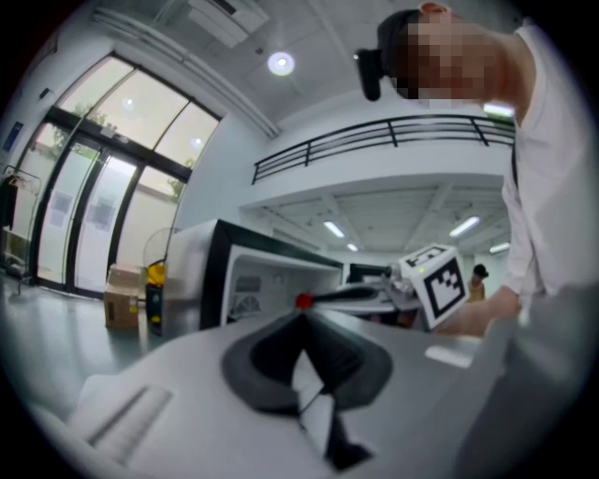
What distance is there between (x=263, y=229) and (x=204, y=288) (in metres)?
3.61

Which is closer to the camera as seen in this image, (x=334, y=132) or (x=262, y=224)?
(x=334, y=132)

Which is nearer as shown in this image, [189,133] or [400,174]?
[400,174]

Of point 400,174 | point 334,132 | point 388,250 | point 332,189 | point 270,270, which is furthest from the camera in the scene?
point 388,250

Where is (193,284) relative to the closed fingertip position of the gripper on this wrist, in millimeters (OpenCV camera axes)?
(-125, -3, 19)

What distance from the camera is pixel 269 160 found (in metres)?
3.21

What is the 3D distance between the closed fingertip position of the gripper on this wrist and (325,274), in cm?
35.7

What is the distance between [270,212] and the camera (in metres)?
3.80

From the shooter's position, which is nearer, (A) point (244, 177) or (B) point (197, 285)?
(B) point (197, 285)

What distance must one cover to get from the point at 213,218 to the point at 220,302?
3011 millimetres

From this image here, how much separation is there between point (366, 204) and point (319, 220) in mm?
1319

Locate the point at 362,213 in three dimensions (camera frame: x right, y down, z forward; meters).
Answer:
(1.451, -0.596, 3.116)

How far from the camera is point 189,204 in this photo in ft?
7.21

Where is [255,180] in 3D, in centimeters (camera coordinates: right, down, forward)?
(-113.4, -147.6, 327.2)

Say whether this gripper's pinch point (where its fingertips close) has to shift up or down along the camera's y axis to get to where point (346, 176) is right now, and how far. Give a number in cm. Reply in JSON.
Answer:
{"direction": "up", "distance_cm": 92.1}

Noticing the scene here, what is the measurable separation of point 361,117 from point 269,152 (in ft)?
7.95

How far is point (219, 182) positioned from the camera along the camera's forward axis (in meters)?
2.65

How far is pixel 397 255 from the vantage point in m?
5.20

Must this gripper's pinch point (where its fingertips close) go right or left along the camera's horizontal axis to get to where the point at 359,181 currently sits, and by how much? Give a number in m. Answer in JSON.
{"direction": "right", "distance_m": 0.774}

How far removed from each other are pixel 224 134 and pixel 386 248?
21.077 feet

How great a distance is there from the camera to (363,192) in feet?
7.80

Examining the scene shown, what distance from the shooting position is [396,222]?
3.14 m

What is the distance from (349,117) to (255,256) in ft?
11.66

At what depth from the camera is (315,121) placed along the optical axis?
9.375 ft

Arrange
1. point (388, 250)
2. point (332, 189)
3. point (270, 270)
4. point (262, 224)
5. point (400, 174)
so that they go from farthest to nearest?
point (388, 250) → point (262, 224) → point (332, 189) → point (400, 174) → point (270, 270)

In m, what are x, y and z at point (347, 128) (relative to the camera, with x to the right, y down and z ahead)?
(0.877, -2.067, 2.163)

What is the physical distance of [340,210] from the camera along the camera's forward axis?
2996mm
